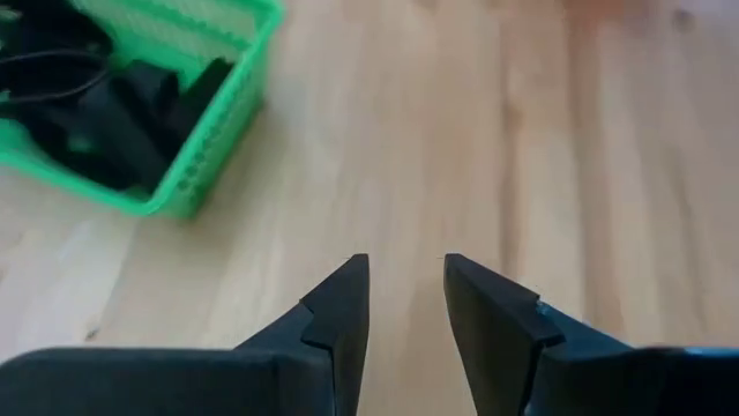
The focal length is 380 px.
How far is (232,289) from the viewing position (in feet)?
0.584

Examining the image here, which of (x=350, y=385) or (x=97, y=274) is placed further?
(x=97, y=274)

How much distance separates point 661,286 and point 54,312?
0.308 metres

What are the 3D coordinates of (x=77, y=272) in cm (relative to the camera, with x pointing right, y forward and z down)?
(-13.6, 17.1, 2.8)

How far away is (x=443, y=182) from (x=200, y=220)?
13.1cm

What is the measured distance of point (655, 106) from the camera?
0.255 m

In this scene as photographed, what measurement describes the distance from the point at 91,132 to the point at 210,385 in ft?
0.579

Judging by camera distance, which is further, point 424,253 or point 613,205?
point 613,205

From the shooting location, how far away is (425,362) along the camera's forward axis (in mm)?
179

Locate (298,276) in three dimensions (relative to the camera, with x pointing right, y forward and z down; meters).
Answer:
(-0.036, 0.184, 0.032)

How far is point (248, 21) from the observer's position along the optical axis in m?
0.175

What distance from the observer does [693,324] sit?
205mm

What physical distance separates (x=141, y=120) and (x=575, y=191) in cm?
23.1

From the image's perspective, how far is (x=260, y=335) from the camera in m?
0.062

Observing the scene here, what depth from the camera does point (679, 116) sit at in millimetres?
255

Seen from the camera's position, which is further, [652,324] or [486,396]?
[652,324]

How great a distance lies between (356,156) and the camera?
8.28 inches

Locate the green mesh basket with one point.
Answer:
[202, 133]
